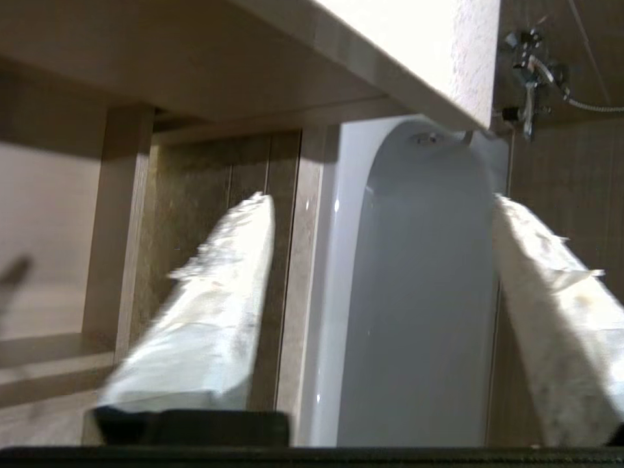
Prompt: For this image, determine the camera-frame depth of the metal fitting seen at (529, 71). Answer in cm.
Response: 72.2 cm.

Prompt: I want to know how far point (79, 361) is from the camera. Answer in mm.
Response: 595 mm.

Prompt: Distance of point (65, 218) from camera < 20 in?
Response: No.

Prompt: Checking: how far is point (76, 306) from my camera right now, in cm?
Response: 70.8 cm.

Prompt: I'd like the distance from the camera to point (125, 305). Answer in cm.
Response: 64.3 cm.

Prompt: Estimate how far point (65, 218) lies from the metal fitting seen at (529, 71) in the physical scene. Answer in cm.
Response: 81.9 cm.

